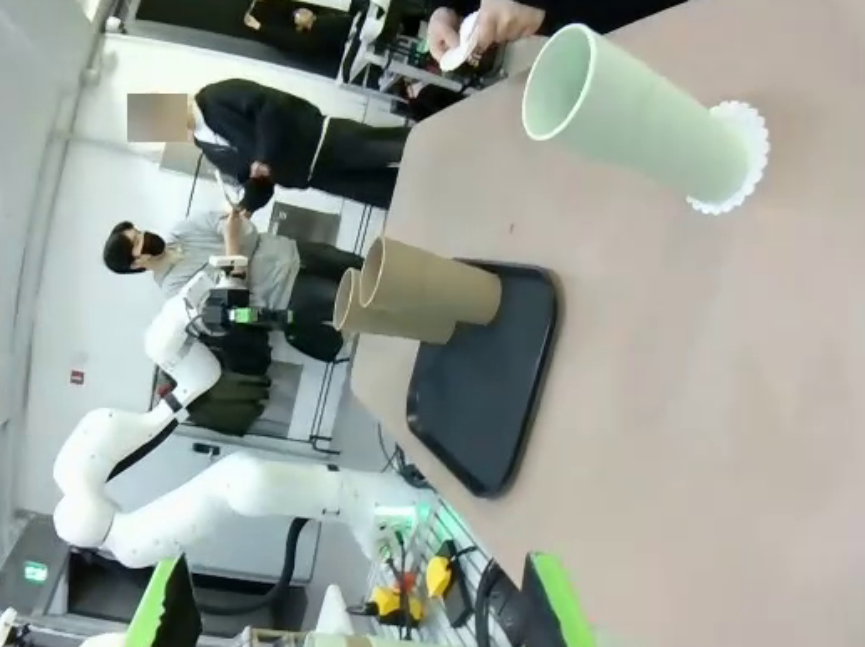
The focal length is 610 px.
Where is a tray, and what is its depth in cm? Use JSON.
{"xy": [491, 400], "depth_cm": 69.1}
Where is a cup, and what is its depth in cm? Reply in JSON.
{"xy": [624, 116], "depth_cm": 31.8}
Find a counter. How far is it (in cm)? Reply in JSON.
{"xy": [742, 415], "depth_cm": 34.5}
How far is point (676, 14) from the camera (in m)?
0.43
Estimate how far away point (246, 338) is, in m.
4.35
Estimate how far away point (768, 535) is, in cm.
30.5
